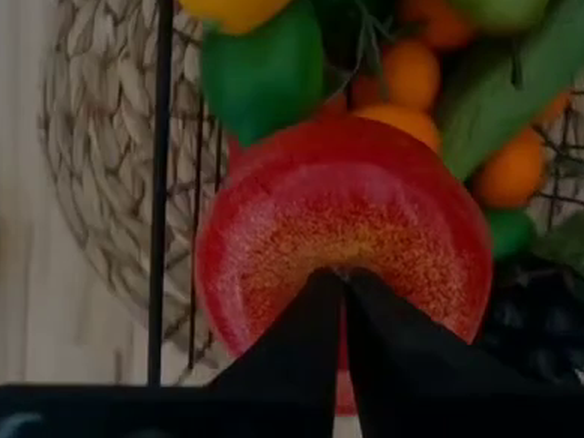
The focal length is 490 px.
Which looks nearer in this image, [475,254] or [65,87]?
[475,254]

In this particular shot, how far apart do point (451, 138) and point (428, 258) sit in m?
0.106

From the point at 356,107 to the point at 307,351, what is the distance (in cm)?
16.1

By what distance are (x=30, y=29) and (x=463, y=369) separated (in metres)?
0.321

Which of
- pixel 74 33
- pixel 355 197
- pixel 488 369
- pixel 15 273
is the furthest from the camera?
pixel 15 273

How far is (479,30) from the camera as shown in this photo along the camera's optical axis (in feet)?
0.621

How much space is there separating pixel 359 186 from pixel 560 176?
0.818ft

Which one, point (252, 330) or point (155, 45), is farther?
point (155, 45)

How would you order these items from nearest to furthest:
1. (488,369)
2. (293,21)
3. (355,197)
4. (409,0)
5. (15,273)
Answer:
(488,369)
(355,197)
(293,21)
(409,0)
(15,273)

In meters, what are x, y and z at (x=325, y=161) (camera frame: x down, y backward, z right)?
(-0.014, -0.114, 0.008)

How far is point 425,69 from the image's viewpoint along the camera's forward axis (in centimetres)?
21.0

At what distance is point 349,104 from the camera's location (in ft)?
0.702

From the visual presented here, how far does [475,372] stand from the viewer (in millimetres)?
62

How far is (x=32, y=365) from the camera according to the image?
0.330 m

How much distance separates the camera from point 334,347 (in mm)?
71

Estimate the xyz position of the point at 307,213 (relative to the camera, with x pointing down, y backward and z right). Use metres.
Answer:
(-0.001, -0.114, 0.004)

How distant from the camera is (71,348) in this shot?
0.328 meters

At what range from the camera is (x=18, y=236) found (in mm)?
314

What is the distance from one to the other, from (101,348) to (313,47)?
25.1cm

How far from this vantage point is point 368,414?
85 mm

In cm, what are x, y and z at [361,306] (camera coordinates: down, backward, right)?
(1.5, -8.6, 1.2)

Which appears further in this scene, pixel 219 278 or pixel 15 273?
pixel 15 273

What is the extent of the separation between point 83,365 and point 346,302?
0.292 metres
